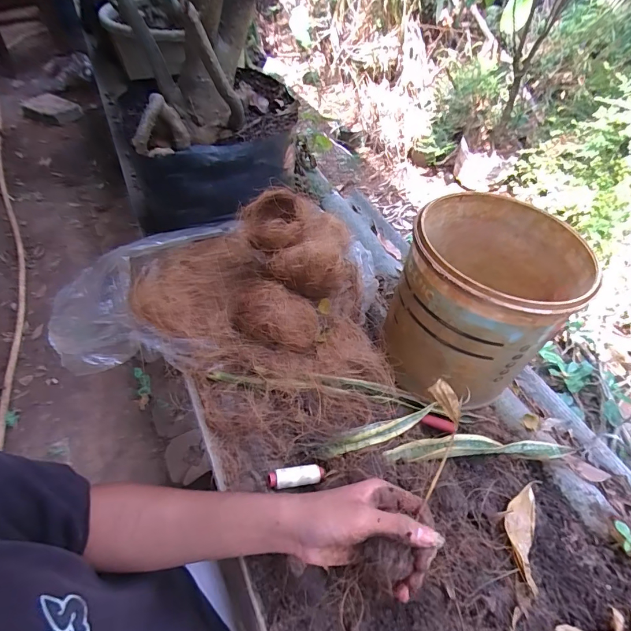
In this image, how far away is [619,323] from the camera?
1.697m

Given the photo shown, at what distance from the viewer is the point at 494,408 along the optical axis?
0.478 metres

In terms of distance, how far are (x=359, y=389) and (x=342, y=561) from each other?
0.180 metres

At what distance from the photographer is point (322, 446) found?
1.395ft

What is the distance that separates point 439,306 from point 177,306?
1.086 feet

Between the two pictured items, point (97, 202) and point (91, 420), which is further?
point (97, 202)

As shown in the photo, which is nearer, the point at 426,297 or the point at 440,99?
the point at 426,297

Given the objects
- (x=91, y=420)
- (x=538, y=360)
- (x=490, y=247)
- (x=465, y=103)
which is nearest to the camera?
(x=490, y=247)

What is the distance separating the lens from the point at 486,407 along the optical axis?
1.570 feet

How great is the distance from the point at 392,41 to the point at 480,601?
2.768 metres

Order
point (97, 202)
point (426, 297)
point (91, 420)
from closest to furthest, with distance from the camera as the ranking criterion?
1. point (426, 297)
2. point (91, 420)
3. point (97, 202)

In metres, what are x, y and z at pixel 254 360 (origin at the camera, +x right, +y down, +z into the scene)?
(-0.074, 0.055, 0.469)

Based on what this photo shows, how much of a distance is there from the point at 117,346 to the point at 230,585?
340 mm

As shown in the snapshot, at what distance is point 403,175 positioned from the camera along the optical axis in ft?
7.860

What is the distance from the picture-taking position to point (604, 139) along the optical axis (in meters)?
1.662

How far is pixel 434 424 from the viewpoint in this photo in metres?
0.451

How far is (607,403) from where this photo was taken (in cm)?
135.3

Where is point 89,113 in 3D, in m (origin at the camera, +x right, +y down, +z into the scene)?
(-1.324, -1.185, 2.273)

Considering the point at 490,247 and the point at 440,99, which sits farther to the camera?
the point at 440,99

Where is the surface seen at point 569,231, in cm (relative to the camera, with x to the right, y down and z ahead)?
(27.5, -9.1, 42.0)

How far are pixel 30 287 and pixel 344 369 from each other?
1.620 meters

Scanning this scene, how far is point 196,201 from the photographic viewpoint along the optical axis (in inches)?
23.38

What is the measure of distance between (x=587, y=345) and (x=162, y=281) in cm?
171.6
